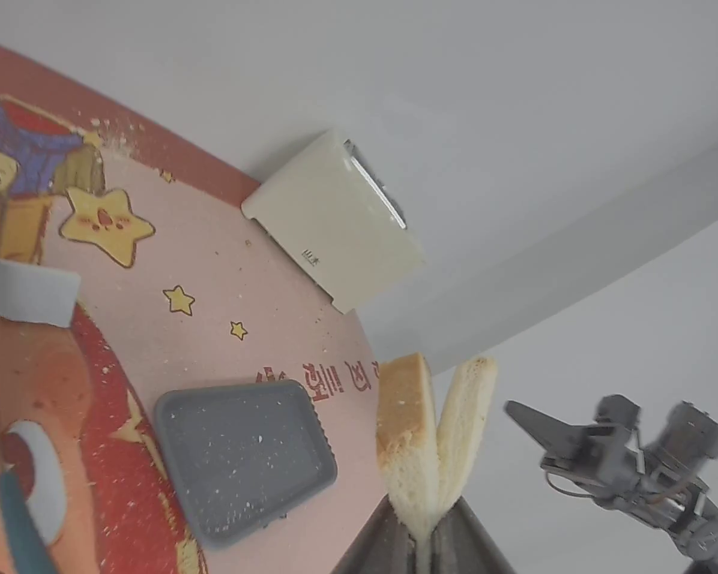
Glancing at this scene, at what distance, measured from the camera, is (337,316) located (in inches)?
19.52

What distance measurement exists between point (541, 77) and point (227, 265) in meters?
0.613

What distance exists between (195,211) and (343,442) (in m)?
0.311

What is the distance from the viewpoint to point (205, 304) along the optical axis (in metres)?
0.287

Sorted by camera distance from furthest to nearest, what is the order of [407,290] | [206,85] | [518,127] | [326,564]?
[407,290]
[518,127]
[206,85]
[326,564]

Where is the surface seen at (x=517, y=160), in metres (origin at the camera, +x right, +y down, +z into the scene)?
(0.367, -0.318, 0.674)

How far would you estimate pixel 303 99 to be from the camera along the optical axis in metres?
0.413

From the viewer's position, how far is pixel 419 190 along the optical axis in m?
0.671

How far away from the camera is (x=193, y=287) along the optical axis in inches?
11.26

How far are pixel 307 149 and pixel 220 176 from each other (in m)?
0.127

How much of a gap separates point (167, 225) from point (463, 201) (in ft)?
2.157

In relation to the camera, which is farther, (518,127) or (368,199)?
(518,127)

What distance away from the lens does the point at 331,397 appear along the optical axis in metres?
0.365

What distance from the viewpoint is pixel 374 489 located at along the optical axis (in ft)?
1.059

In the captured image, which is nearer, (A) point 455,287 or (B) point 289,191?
(B) point 289,191

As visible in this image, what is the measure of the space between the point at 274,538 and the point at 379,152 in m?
0.565

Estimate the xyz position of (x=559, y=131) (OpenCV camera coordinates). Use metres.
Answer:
(0.452, -0.389, 0.613)

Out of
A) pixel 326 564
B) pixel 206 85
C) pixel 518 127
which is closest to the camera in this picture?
pixel 326 564

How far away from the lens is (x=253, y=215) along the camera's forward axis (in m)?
0.424

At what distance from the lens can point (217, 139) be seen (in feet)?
1.356

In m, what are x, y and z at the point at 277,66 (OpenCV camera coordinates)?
(-0.109, -0.276, 0.357)

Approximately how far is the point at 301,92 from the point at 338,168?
0.128 meters

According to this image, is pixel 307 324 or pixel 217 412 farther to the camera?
pixel 307 324
